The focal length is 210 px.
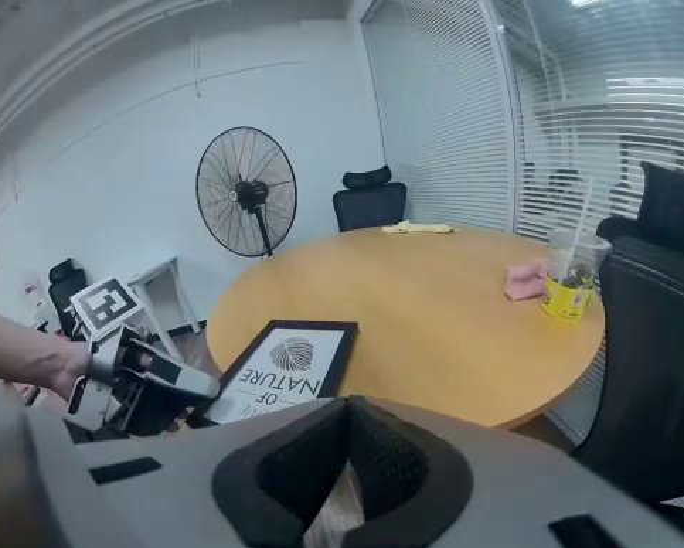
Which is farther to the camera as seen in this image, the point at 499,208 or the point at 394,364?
the point at 499,208

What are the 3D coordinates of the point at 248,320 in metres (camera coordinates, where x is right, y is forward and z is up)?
(-0.179, 0.385, -0.087)

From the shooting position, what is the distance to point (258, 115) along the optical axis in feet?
4.68

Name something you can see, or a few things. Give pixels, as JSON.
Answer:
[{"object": "white wall", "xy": [115, 118]}]

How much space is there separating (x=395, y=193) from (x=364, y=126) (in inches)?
27.94

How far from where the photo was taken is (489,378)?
182 millimetres

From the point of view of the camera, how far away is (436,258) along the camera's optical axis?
52.7 centimetres

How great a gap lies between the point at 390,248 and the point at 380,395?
0.53 metres

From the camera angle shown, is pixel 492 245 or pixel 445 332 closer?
pixel 445 332

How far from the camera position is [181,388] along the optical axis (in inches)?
6.31

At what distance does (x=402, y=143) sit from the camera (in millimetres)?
1281

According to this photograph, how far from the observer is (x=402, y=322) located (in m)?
0.31

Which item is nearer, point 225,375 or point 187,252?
point 225,375

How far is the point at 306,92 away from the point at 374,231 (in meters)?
1.40

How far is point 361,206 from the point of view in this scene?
56.45 inches

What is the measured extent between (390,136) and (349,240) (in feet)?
3.48

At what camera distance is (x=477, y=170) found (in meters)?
0.80

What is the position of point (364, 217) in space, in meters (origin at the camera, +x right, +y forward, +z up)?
(0.151, 1.431, 0.386)
